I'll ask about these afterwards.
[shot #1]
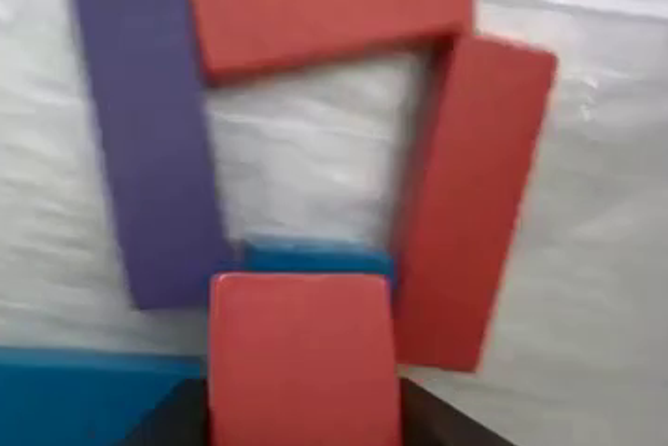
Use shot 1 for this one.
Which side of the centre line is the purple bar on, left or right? Left.
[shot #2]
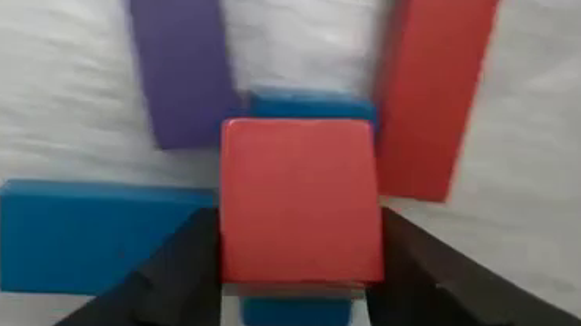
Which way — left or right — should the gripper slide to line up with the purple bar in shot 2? Left.
